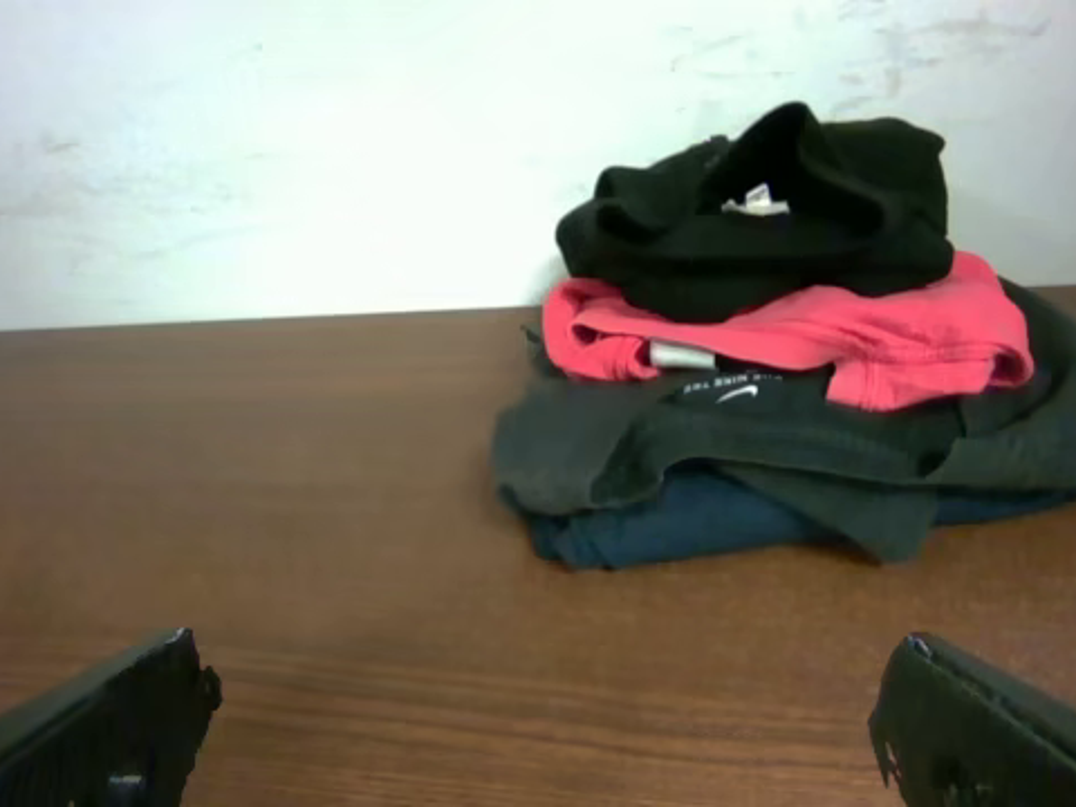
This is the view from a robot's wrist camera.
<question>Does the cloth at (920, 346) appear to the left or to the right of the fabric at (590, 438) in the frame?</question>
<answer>Right</answer>
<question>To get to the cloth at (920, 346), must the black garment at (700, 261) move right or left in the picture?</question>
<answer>Right</answer>
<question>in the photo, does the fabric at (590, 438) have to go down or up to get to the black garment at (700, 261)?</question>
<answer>Up</answer>
